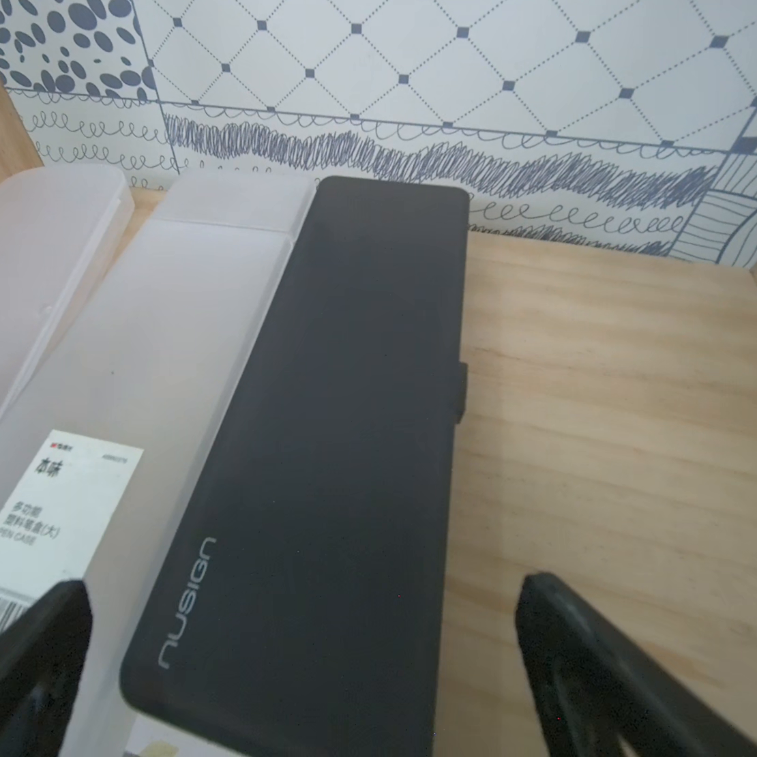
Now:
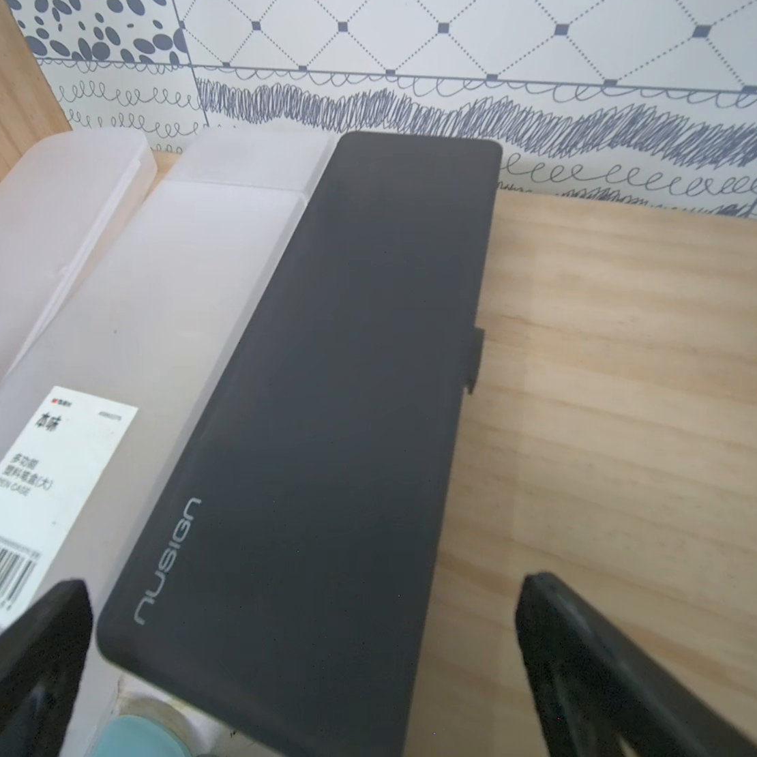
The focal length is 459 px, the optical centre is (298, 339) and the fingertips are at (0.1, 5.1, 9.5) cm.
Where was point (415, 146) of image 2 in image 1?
[392, 192]
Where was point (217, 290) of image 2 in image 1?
[213, 329]
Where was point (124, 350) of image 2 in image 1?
[123, 391]
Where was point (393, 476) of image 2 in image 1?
[399, 504]
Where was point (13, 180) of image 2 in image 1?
out of view
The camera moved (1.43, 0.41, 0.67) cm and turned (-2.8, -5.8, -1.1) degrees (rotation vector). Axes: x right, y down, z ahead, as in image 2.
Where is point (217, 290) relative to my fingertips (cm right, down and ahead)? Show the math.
In image 1: (213, 329)
Lens distortion: small
With the camera's turn undone = (213, 329) rotated by (2.8, 5.8, 1.1) degrees = (261, 306)
Disparity in x = 261 - 217 = 44 px
Pixels from centre = 261 - 298 = -37 px
Depth = (focal length * move right - pixels from centre * move ahead) / disparity = (459 * 1.43 - (-37) * 0.67) / 44 = (656.37 - (-24.79)) / 44 = 681.16 / 44 = 15.5 cm
Right of the camera ~ -2.7 cm
Down from the camera ~ -1.5 cm
From the fingertips = (right, down, depth) - fingertips = (-2.7, -1.5, 15.5) - (0.1, 5.1, 9.5) = (-2.8, -6.6, 6.0) cm
Would the fingertips close on that exact spot? no
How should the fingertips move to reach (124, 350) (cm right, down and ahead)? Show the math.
In image 1: (123, 391)
Lens distortion: small
With the camera's turn undone = (123, 391) rotated by (2.8, 5.8, 1.1) degrees = (174, 364)
Disparity in x = 174 - 124 = 50 px
Pixels from centre = 174 - 298 = -124 px
Depth = (focal length * move right - pixels from centre * move ahead) / disparity = (459 * 1.43 - (-124) * 0.67) / 50 = (656.37 - (-83.08)) / 50 = 739.45 / 50 = 14.8 cm
Right of the camera = (x - centre x) * depth / focal length = (124 - 298) * 14.8 / 459 = -5.6 cm
Down from the camera = (y - centre y) * depth / focal length = (350 - 339) * 14.8 / 459 = 0.4 cm
From the fingertips = (right, down, depth) - fingertips = (-5.6, 0.4, 14.8) - (0.1, 5.1, 9.5) = (-5.7, -4.7, 5.3) cm
Would the fingertips close on that exact spot? no
